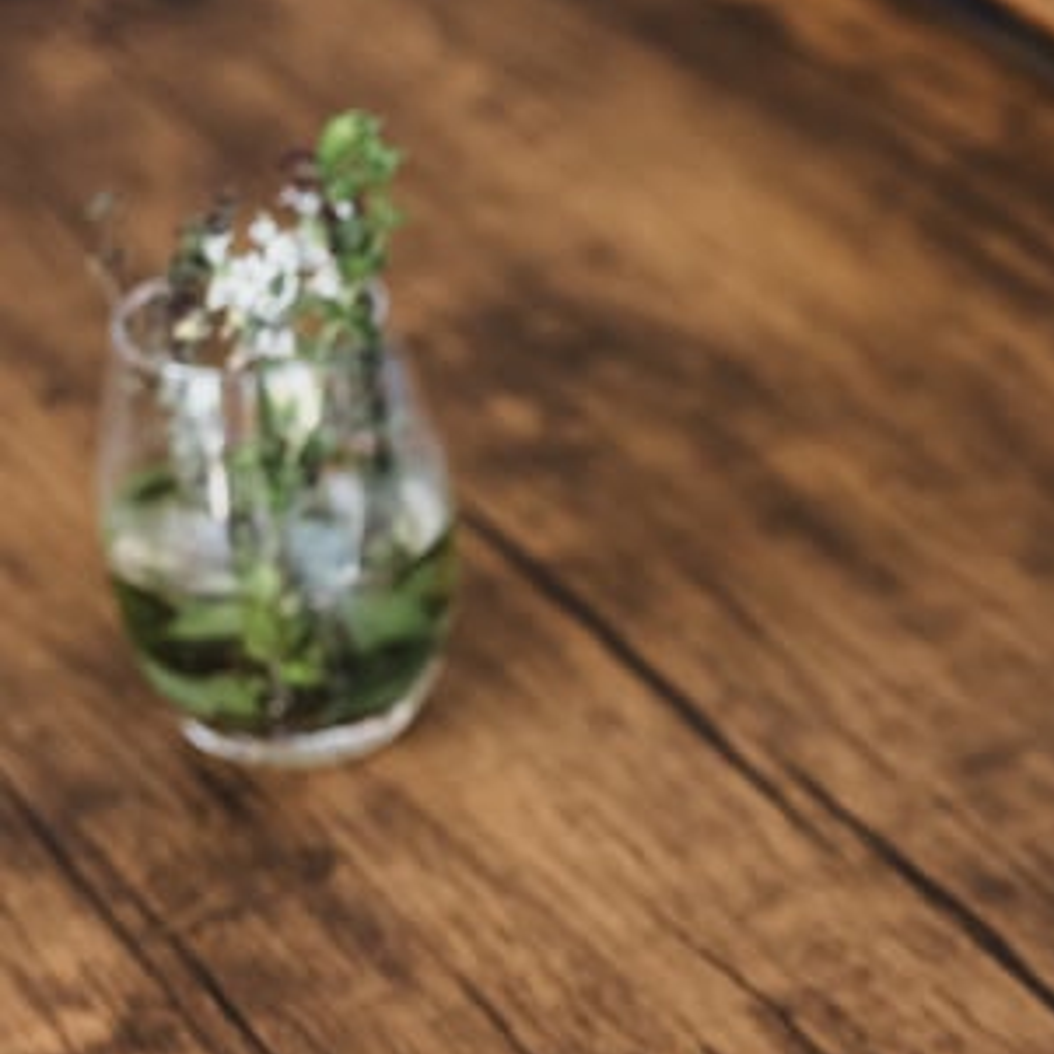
**Work out how far the glass vase is from the camera's viewpoint. In m, please. Leave out the unit.**
1.24

**When you look at this photo, can you tell me which of the two, the surface at (519, 295) or the surface at (887, 919), is positioned farther away from the camera that took it?**
surface at (519, 295)

**Find the depth of the surface at (607, 908). In m, please. Leave out the unit.**
1.25

